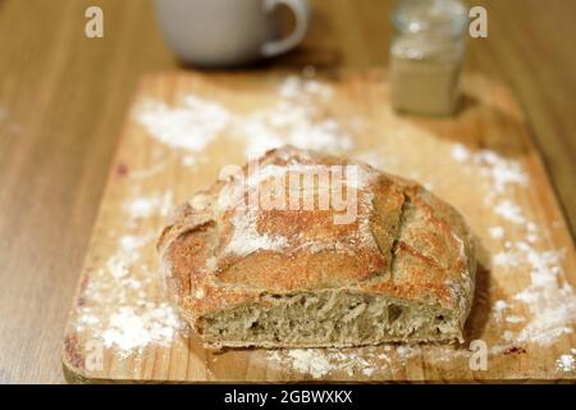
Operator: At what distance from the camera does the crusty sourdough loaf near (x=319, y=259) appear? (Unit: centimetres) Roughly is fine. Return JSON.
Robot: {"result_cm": 76}
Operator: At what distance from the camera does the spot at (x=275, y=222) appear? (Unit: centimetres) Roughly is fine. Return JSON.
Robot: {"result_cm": 78}
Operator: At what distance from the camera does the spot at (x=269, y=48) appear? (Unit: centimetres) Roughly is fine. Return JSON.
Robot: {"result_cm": 105}
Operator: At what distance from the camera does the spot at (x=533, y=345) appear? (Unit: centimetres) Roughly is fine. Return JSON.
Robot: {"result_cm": 78}
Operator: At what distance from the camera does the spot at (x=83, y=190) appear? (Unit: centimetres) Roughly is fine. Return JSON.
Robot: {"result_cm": 94}
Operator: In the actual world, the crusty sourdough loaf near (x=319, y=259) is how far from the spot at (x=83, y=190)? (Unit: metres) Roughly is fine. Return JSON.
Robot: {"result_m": 0.25}
